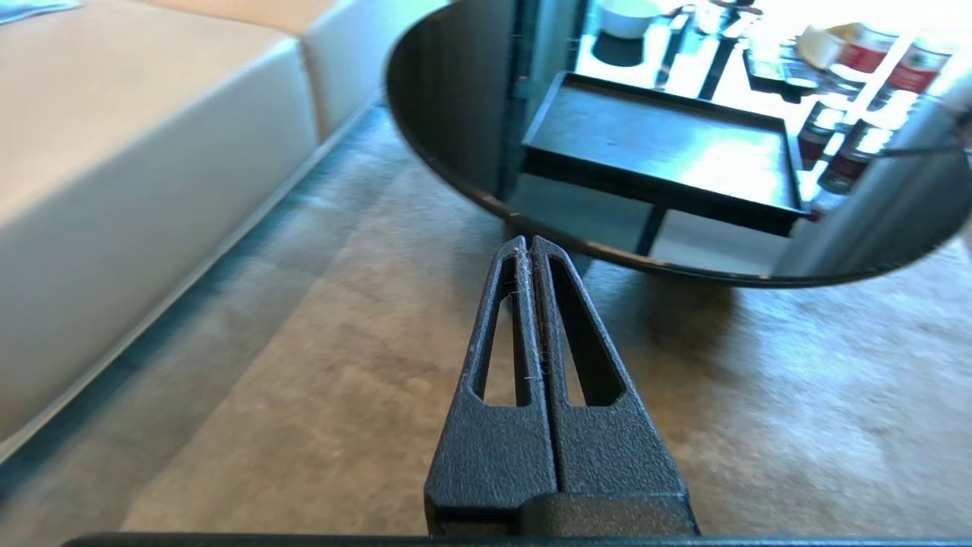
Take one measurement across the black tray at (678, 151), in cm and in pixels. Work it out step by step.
Real span ≈ 36.7 cm
Opposite edges: (535, 116), (798, 181)
Span in pixels = √((798 - 535)² + (181 - 116)²) = 271 px
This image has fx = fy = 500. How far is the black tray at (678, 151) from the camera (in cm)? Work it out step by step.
Distance from the camera = focal length × real span / span in pixels = 500 × 36.7 / 271 = 67.7 cm
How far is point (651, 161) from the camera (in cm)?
67.0
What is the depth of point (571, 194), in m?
0.619
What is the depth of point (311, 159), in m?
1.182
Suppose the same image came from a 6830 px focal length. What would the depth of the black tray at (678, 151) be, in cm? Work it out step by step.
Distance from the camera = focal length × real span / span in pixels = 6830 × 36.7 / 271 = 924.9 cm
